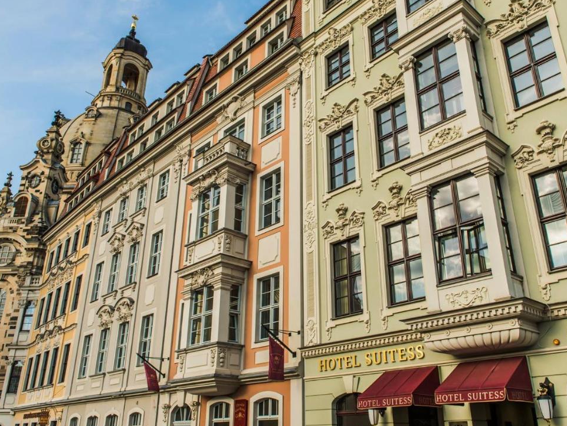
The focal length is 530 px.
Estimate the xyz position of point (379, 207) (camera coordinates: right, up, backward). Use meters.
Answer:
(2.86, 0.16, -15.59)

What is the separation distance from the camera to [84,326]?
31.0 metres

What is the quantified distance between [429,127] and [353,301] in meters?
5.51

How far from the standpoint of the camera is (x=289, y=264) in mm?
18276

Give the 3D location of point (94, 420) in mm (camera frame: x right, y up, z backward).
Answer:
(-9364, -10287, -26871)

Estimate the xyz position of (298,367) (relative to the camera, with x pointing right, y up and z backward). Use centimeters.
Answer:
(46, -474, -1633)

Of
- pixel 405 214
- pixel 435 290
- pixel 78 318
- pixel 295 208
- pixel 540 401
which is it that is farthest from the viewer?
pixel 78 318

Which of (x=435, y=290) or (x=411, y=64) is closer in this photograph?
(x=435, y=290)

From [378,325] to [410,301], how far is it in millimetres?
1207

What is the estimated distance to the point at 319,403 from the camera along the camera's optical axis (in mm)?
15375

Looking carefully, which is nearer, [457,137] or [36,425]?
[457,137]

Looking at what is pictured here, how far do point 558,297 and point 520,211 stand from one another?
2178mm

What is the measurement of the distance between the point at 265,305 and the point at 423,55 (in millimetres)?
10005

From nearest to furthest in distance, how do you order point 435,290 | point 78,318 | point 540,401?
1. point 540,401
2. point 435,290
3. point 78,318

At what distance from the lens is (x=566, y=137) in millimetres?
11787

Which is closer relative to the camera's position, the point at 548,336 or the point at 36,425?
the point at 548,336

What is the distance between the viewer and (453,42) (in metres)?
14.3

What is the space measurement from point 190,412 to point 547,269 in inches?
567

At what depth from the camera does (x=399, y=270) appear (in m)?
14.7

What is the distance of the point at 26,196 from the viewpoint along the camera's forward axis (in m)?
60.8

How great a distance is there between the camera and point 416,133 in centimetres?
1429

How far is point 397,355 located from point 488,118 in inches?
259

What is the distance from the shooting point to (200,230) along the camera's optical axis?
73.1 ft
